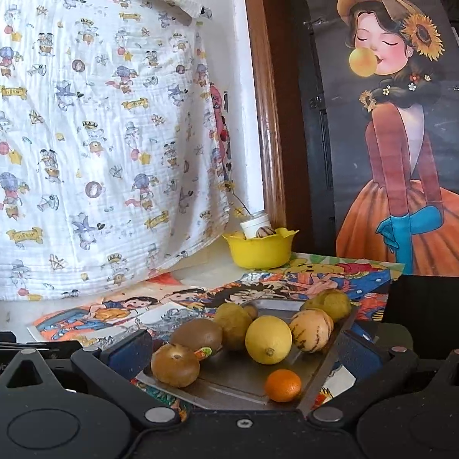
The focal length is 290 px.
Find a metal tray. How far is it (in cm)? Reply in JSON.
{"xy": [226, 386], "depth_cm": 28.0}
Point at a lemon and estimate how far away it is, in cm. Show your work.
Pixel: (268, 339)
Endpoints: (265, 364), (273, 316)
Size in pixels = √((273 - 265)² + (364 - 316)²) = 49 px
True size ≈ 5.6 cm
Depth = focal length · true size / size in pixels = 290 · 5.6 / 49 = 33.1 cm
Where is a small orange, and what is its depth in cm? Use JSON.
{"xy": [283, 385], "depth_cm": 24.2}
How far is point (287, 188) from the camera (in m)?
0.924
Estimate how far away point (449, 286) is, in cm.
84.8
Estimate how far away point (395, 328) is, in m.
0.886
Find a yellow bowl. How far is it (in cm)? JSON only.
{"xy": [259, 248], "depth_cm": 75.0}
